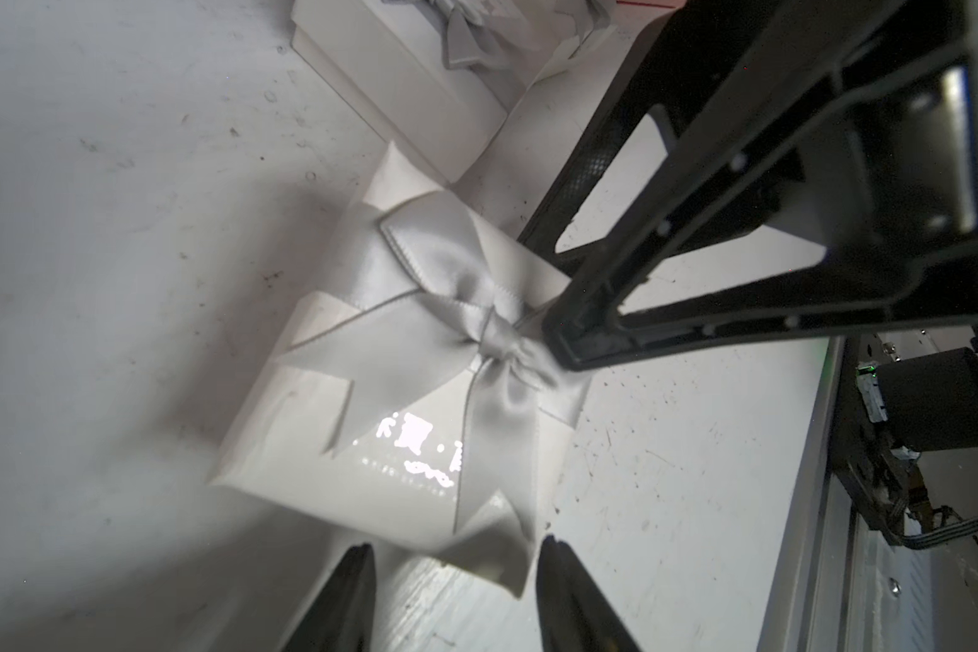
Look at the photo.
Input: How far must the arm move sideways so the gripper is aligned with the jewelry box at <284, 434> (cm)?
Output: 3.2 centimeters to the left
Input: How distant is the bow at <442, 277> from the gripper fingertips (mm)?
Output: 59 millimeters
